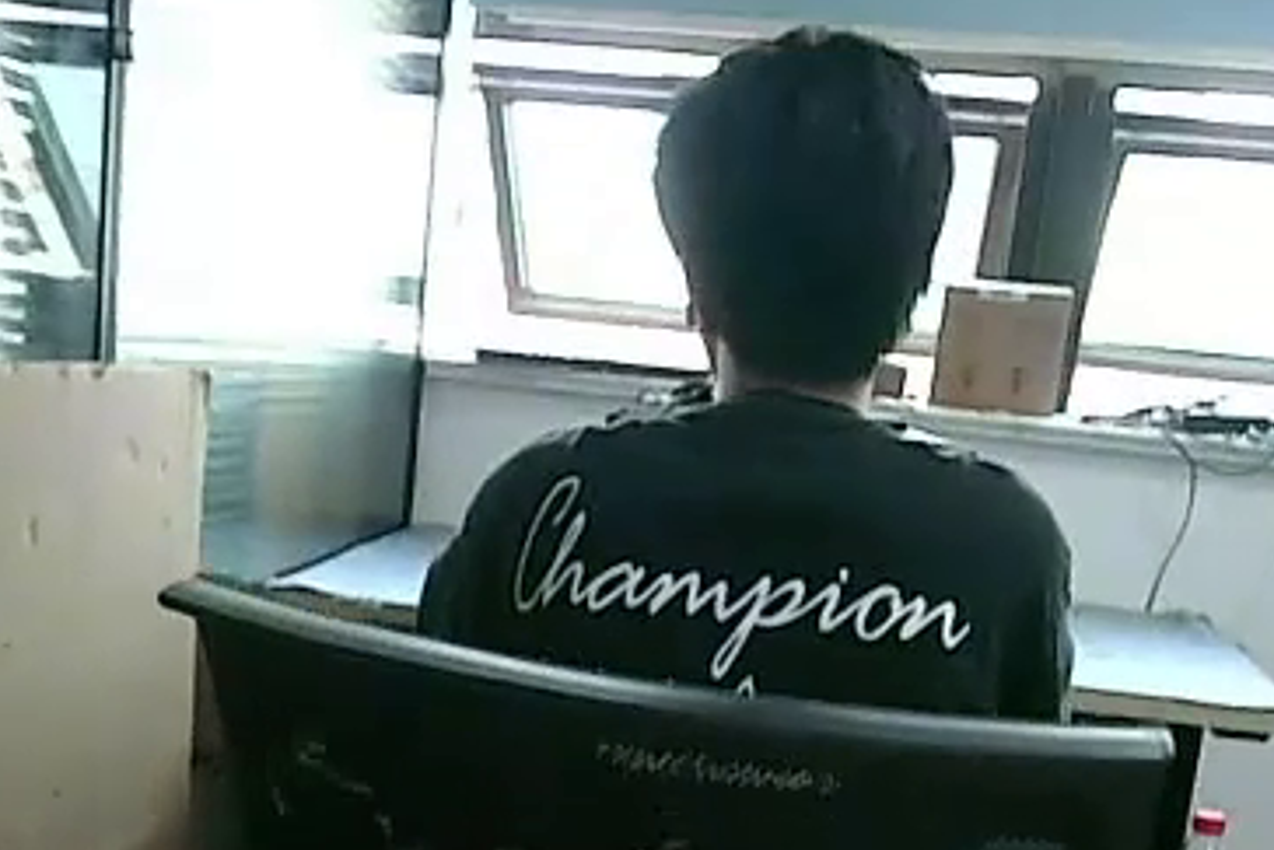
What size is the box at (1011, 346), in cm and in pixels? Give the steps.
Actual size ≈ 17.7 cm
Opposite edges: (939, 339), (1067, 353)
Size in pixels = sqrt((1067 - 939)^2 + (353 - 339)^2) = 129 px
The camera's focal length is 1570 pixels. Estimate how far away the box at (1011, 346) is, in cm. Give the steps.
Depth = focal length * actual size / size in pixels = 1570 * 17.7 / 129 = 215.4 cm
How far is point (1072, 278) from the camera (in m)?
2.32
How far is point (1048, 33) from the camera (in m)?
2.15
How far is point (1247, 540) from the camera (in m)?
2.25
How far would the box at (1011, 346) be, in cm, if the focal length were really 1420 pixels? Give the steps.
Depth = focal length * actual size / size in pixels = 1420 * 17.7 / 129 = 194.8 cm
